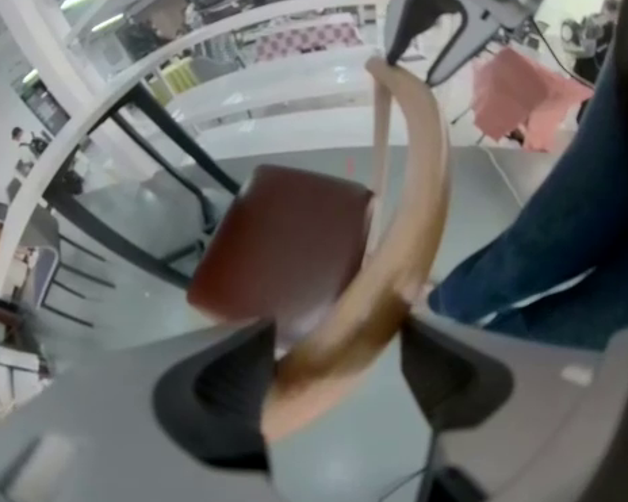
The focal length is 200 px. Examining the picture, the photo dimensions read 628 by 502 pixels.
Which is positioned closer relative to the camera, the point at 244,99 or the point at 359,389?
the point at 359,389

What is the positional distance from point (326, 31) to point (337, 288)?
193.7 centimetres

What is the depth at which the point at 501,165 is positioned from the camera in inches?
30.46

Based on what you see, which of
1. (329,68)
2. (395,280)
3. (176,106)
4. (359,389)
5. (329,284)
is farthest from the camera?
(176,106)

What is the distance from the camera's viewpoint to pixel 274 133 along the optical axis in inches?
56.42

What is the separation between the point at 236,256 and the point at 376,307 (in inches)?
11.82

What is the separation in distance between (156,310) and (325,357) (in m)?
1.19

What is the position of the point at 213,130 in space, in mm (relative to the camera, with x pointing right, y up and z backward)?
(-1010, 1127, -1671)

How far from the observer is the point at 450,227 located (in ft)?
2.47

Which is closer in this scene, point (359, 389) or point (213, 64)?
point (359, 389)

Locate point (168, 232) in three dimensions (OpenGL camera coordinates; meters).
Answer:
(-0.841, 0.084, -1.059)

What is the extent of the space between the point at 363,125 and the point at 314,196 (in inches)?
47.94

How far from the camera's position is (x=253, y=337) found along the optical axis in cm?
7.6

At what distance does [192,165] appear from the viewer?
1.28m

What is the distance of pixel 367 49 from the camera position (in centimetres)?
82.6

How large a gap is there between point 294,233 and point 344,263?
102 millimetres

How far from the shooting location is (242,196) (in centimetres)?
47.8

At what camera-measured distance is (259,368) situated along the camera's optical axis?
0.08 metres

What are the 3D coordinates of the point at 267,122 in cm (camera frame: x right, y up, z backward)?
(-42.5, 108.4, -151.6)

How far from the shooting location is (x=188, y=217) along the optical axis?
41.89 inches

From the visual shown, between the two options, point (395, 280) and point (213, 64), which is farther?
point (213, 64)

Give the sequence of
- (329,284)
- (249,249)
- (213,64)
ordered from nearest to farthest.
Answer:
(329,284), (249,249), (213,64)

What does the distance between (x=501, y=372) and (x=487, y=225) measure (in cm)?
98.9
